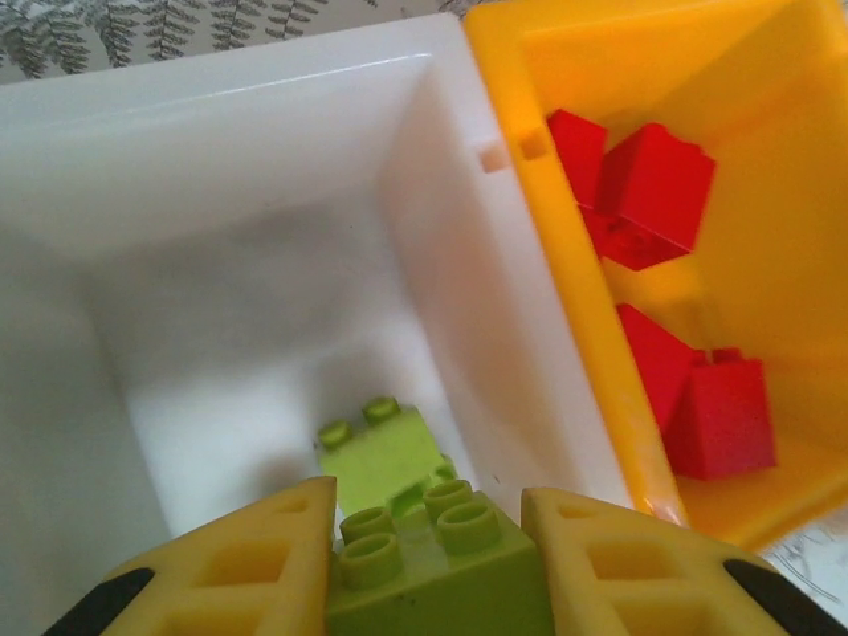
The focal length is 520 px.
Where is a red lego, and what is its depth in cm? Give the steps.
Location: (720, 436)
Edge pixels: (706, 361), (724, 476)
Span in pixels = sqrt((724 - 706)^2 + (476 - 361)^2) = 116 px
Actual span ≈ 3.9 cm
Depth = focal length * actual span / span in pixels = 520 * 3.9 / 116 = 17.5 cm
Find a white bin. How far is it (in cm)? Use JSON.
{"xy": [260, 239], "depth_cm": 17.3}
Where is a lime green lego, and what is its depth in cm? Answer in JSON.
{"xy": [452, 569], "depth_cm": 7.1}
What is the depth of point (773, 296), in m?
0.189
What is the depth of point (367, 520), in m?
0.089
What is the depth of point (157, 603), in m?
0.057
